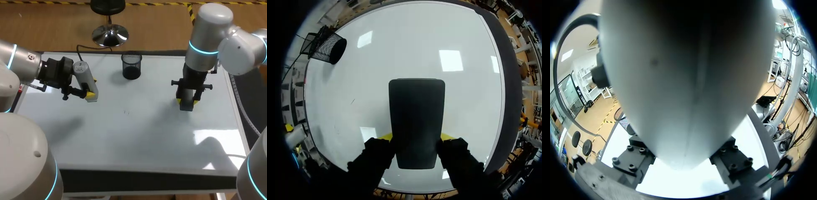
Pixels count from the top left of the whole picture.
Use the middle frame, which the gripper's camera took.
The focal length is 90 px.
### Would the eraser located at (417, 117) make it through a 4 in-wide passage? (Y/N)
Y

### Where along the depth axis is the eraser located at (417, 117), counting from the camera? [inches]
3.1

